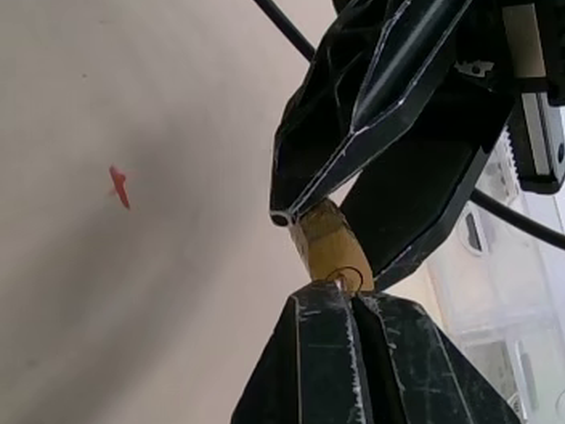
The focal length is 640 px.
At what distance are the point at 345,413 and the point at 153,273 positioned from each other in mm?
162

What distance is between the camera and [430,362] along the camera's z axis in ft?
0.228

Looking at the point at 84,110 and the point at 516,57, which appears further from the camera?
the point at 84,110

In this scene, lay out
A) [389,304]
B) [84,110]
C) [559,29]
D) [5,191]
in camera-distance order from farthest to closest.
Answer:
1. [84,110]
2. [5,191]
3. [559,29]
4. [389,304]

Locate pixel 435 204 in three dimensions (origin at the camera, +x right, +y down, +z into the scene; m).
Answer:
(0.036, -0.002, 0.149)

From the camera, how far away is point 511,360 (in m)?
0.462

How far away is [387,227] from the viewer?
149 mm

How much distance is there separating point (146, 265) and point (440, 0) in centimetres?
13.1

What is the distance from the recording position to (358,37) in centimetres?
12.7

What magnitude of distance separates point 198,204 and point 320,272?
0.151 m

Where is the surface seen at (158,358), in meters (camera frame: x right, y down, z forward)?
(-0.040, 0.048, 0.206)

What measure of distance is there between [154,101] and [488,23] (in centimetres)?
13.9

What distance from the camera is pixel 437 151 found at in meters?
0.160

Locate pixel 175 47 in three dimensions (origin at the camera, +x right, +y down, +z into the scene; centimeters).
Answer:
(-4.3, -6.7, 27.0)

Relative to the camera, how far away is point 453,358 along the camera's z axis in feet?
0.232

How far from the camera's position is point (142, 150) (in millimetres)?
232

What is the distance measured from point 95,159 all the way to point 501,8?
0.131 meters

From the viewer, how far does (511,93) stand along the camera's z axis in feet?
0.512

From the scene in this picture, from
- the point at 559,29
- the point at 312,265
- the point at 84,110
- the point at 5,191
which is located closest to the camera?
the point at 312,265

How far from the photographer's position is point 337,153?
0.115 meters

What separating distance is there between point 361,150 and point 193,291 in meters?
0.131

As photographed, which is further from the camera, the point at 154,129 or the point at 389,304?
the point at 154,129
